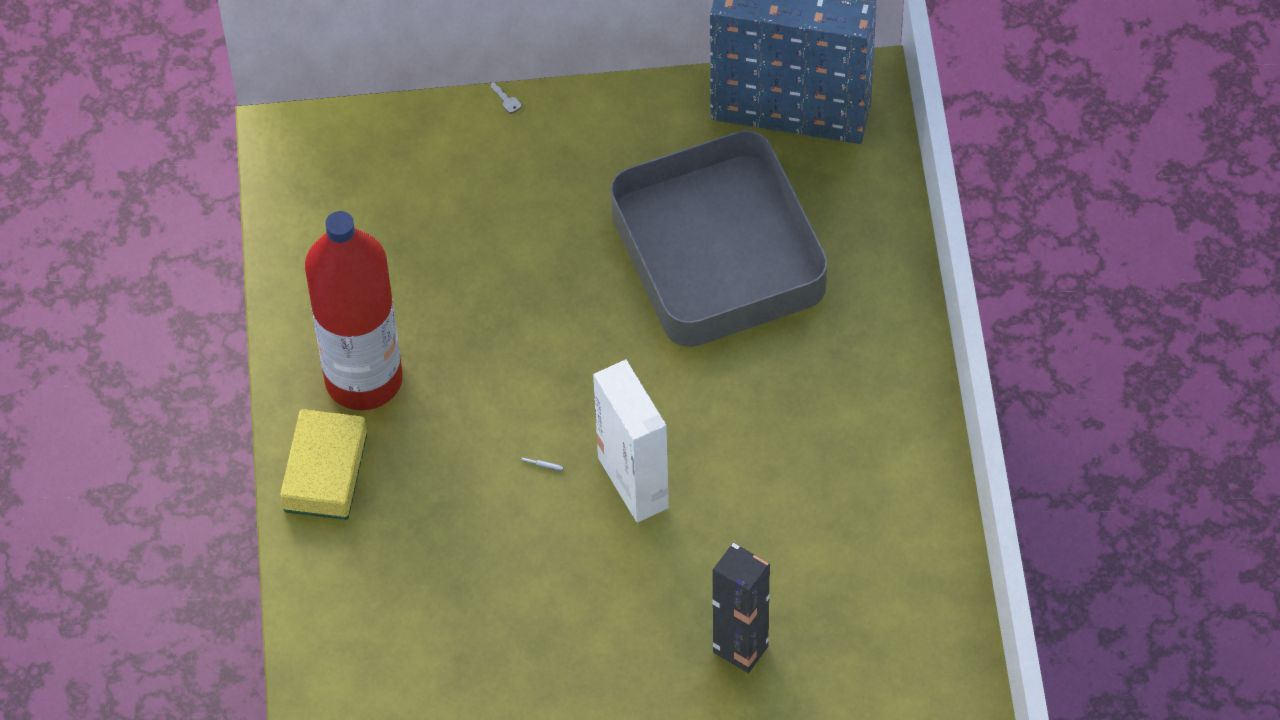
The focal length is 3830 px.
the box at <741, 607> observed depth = 3.97 m
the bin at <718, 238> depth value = 4.38 m
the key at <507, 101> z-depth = 4.49 m
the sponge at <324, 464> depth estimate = 4.19 m
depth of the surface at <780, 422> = 4.25 m
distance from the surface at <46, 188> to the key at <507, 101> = 1.13 m
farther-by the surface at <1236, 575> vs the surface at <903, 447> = 0.79 m
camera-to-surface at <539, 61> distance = 4.69 m
